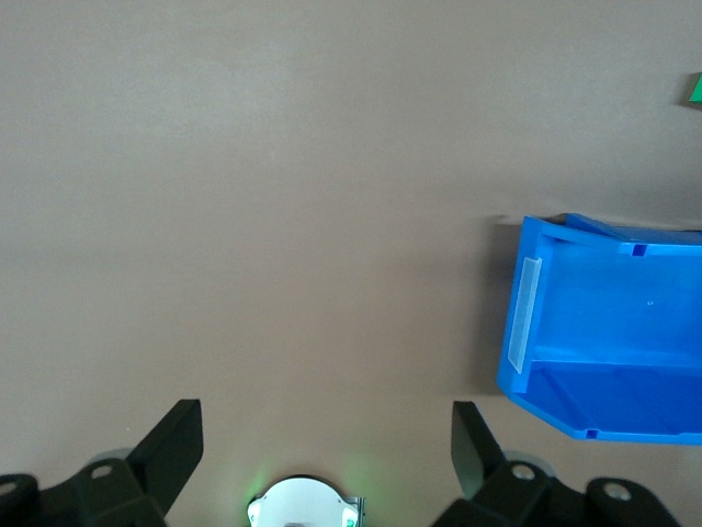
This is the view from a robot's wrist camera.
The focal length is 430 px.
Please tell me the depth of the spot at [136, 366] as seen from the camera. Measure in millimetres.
654 mm.

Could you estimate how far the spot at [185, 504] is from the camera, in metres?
0.735 m.

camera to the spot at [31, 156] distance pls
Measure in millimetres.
562 mm.

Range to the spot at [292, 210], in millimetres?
570 mm.

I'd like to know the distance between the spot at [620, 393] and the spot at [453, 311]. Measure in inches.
9.5 in.

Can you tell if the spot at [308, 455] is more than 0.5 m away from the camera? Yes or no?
Yes.

